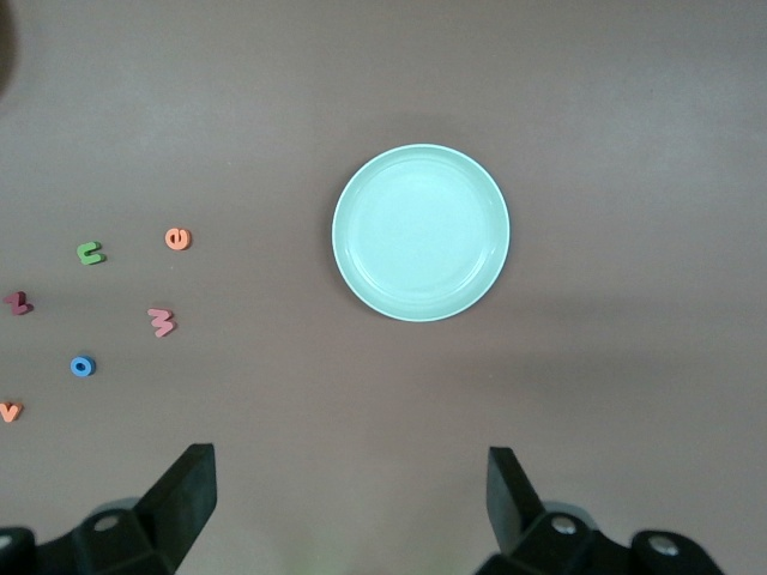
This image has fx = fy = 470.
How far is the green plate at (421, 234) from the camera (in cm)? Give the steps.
Real size ≈ 19.8 cm
Edges: (420, 144), (420, 321)
Apparent size = 321 − 144 = 177 px
Depth = focal length × real size / apparent size = 470 × 19.8 / 177 = 52.6 cm
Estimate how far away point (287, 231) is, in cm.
53.9
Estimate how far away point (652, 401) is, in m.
0.589
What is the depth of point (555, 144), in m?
0.522
